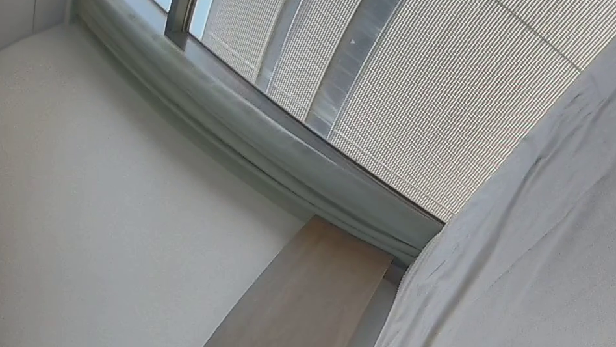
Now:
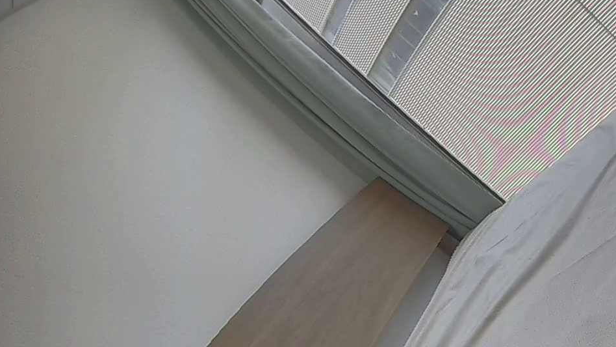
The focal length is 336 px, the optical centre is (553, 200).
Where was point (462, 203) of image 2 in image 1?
[404, 232]
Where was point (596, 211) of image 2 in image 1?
[514, 227]
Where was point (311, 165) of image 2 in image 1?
[247, 211]
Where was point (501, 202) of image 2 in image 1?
[442, 226]
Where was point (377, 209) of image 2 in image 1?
[317, 248]
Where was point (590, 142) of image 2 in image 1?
[517, 155]
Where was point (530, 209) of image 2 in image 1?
[464, 230]
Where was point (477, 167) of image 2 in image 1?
[414, 193]
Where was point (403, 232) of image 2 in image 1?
[346, 268]
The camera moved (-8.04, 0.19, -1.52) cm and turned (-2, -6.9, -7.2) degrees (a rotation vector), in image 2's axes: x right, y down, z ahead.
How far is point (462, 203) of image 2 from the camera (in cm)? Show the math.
Match in image 1: (404, 232)
Lens distortion: too large to triangulate
Estimated depth ≈ 137.5 cm
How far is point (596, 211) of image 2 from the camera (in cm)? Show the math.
Match in image 1: (514, 227)
Lens distortion: small
Without the rotation = (514, 227) rotated by (2, 6.9, 7.2) degrees = (552, 213)
Shift in x = 552 - 596 = -44 px
Pixels from centre = 552 - 553 = -1 px
Depth = (focal length * move right - pixels from centre * move ahead) / shift = (336 * (-8.04) - (-1) * (-1.52)) / (-44) = (-2701.44 - 1.52) / (-44) = -2702.96 / (-44) = 61.4 cm
